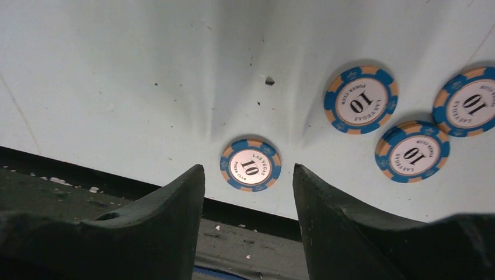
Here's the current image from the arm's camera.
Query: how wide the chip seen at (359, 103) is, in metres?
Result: 0.040 m
